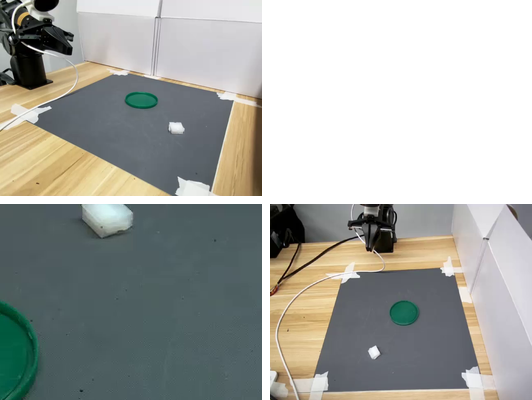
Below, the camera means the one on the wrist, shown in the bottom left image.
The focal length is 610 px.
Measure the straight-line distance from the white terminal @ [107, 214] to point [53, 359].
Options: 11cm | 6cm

11cm

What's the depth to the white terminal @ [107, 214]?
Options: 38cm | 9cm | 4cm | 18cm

38cm

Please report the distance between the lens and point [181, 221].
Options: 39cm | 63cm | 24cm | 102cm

39cm

